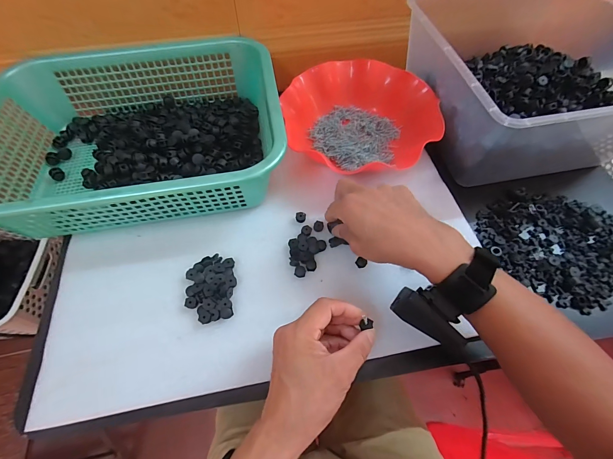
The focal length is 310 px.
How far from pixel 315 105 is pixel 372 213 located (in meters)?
0.270

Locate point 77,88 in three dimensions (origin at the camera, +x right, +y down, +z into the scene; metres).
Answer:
(-0.370, -0.229, 0.496)

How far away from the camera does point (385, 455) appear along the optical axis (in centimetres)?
40.7

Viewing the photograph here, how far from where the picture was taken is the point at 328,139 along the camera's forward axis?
18.74 inches

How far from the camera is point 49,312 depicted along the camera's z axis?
0.354 metres

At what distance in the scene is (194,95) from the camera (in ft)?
1.729

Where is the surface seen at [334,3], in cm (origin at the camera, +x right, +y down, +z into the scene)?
(4.3, -34.7, 46.9)

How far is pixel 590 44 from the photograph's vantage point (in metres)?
0.483

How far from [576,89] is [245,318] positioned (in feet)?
1.880

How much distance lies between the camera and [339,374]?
26.5 cm

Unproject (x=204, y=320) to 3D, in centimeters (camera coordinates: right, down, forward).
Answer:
(-11.3, 10.1, 33.9)

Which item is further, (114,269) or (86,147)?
(86,147)

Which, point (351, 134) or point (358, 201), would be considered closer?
point (358, 201)

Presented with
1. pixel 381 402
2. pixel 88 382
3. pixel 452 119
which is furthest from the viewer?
pixel 381 402

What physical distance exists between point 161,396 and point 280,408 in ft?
0.475

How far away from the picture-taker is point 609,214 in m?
0.425

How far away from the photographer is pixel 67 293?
1.175 feet

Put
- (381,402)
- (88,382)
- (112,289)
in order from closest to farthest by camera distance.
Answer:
1. (88,382)
2. (112,289)
3. (381,402)

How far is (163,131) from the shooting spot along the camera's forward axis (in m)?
0.467

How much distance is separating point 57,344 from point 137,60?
41.4cm

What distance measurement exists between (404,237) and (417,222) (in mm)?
21

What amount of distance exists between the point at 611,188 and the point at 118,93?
30.34 inches
